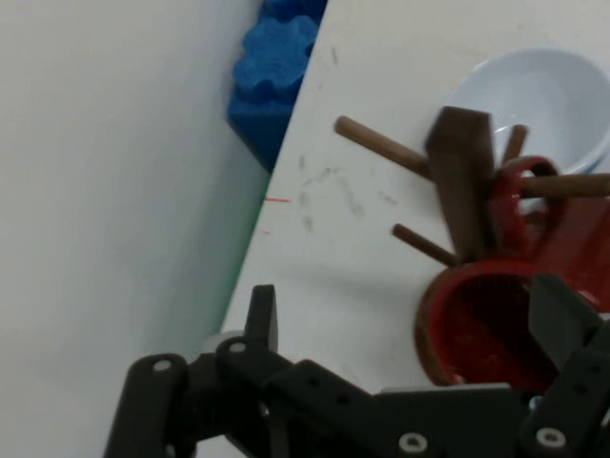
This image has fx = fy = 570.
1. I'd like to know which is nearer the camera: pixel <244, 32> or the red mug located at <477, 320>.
red mug located at <477, 320>
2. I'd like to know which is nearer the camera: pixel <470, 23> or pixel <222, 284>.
pixel <470, 23>
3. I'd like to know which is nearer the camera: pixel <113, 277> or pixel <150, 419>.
pixel <150, 419>
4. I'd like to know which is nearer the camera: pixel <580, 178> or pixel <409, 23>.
pixel <580, 178>
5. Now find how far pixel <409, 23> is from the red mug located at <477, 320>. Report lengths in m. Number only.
0.484
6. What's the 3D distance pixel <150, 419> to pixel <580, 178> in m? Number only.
0.207
